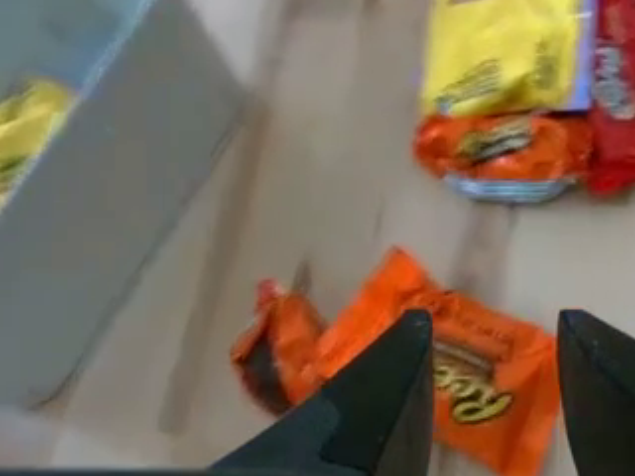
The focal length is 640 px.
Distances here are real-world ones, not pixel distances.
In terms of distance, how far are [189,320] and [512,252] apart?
13.9 cm

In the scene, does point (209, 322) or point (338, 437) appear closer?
point (338, 437)

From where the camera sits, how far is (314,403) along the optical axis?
73 mm

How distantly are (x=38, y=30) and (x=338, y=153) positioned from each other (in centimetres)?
17.9

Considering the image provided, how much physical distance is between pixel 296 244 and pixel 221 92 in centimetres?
7.7

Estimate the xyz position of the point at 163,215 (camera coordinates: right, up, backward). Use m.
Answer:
(-0.065, 0.010, -0.298)

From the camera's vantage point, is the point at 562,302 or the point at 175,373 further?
the point at 175,373

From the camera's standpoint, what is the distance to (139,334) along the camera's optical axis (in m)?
0.293

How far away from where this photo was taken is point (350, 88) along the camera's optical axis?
29.7cm

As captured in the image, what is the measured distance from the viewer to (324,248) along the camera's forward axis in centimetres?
27.4

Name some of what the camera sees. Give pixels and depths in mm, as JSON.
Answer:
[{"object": "orange candy", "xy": [463, 381], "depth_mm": 214}]

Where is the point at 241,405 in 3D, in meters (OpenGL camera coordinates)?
(-0.029, -0.066, -0.264)

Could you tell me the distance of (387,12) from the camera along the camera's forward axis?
0.304 metres

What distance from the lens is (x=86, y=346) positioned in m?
0.296

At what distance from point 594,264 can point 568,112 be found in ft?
0.191

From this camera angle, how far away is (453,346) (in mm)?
221

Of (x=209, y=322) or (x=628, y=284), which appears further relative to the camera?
(x=209, y=322)

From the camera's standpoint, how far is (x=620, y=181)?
224 mm
